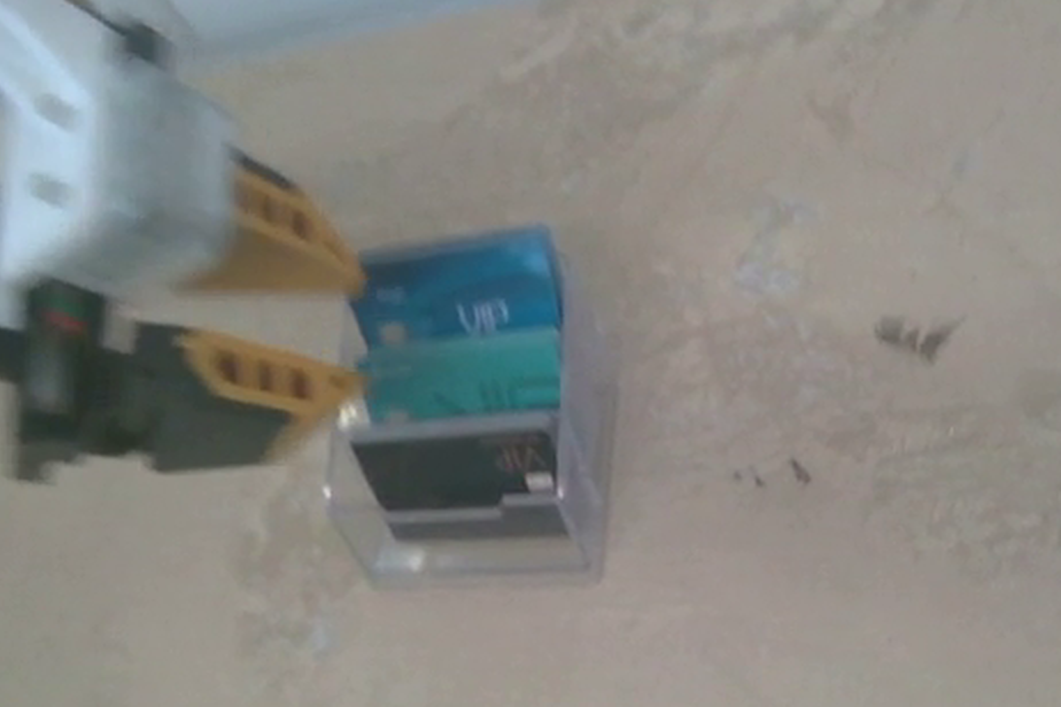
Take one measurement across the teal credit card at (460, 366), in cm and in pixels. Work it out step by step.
Physical size ≈ 3.0 cm
Edge pixels: (458, 338), (464, 414)
Apparent size = √((464 − 458)² + (414 − 338)²) = 76 px
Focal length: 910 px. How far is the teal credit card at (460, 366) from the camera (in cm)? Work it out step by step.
Depth = focal length × physical size ÷ apparent size = 910 × 3.0 ÷ 76 = 35.9 cm
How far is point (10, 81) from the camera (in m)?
0.204
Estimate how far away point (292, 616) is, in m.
0.403
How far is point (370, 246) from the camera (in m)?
0.492
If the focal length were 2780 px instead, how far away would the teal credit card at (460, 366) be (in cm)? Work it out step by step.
Depth = focal length × physical size ÷ apparent size = 2780 × 3.0 ÷ 76 = 109.7 cm
